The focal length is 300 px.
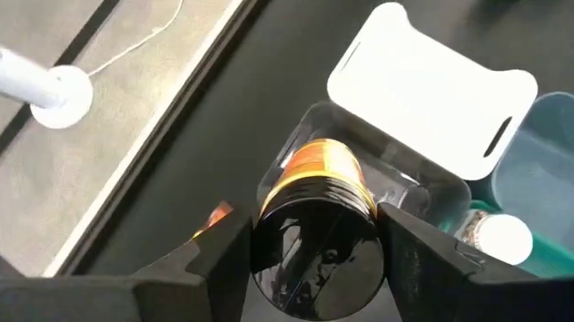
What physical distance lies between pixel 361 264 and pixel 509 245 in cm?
24.8

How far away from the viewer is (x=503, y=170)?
36.9cm

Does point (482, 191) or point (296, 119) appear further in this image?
point (296, 119)

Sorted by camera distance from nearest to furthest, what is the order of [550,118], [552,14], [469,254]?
[469,254]
[550,118]
[552,14]

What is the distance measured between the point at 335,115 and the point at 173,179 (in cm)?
23.7

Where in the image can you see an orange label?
(324, 160)

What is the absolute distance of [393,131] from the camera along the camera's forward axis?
309mm

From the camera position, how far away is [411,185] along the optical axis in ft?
1.242

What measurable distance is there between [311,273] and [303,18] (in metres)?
0.413

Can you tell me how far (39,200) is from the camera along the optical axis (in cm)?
43.4

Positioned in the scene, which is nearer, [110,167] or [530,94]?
[530,94]

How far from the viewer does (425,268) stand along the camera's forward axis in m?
0.072

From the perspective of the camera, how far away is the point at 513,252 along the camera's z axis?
258mm

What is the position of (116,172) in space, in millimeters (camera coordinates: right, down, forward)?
(-232, 16, 399)

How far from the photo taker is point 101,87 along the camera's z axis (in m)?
0.454

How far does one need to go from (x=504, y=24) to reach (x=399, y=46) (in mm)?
168

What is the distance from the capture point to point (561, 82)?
1.248 feet

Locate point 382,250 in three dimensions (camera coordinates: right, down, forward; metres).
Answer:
(0.029, 0.027, 0.089)
